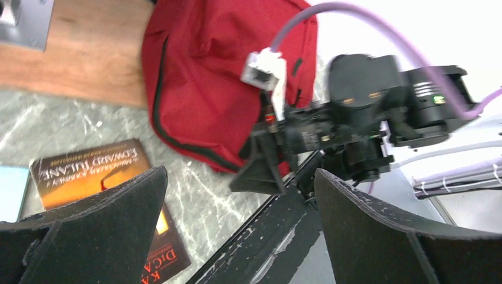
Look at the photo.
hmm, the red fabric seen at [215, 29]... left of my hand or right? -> Left.
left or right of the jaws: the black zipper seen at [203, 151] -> Left.
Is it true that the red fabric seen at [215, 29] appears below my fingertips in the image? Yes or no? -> No.
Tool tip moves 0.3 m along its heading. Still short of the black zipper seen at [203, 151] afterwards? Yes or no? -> No.
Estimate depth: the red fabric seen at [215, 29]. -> 0.39 m.
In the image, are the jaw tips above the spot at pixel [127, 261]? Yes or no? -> Yes.
